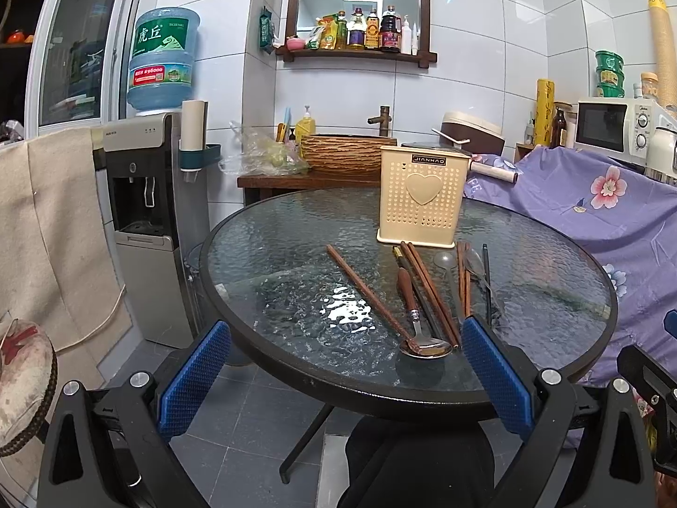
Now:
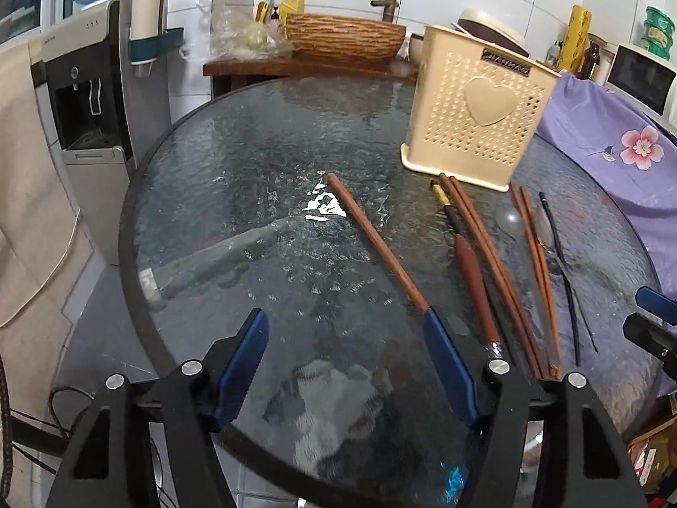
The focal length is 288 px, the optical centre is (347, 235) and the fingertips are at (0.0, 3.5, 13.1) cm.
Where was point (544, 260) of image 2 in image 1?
[469, 279]
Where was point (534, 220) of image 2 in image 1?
[468, 259]
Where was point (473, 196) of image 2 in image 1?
[423, 252]
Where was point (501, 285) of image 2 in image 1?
[428, 291]
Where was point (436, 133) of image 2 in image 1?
[393, 215]
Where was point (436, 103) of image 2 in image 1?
[389, 196]
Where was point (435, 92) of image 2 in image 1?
[387, 188]
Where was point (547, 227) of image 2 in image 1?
[479, 262]
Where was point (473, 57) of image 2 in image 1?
[407, 162]
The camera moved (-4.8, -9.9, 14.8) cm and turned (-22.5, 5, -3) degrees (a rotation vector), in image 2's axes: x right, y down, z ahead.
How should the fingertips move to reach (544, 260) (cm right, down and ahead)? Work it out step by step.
In image 1: (469, 279)
Lens distortion: too large to triangulate
Depth: about 21.8 cm
Right of the camera: about 18.1 cm
Down from the camera: about 2.3 cm
Offset = (right, down, depth) - fingertips = (18.1, 2.3, 21.8) - (0.0, 3.5, 13.1) = (18.1, -1.2, 8.7) cm
Between the fingers? no
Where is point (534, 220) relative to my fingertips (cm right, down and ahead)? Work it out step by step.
In image 1: (468, 259)
Lens distortion: too large to triangulate
Depth: about 25.4 cm
Right of the camera: about 19.5 cm
Down from the camera: about -1.6 cm
Offset = (right, down, depth) - fingertips = (19.5, -1.6, 25.4) - (0.0, 3.5, 13.1) = (19.5, -5.1, 12.3) cm
Between the fingers? no
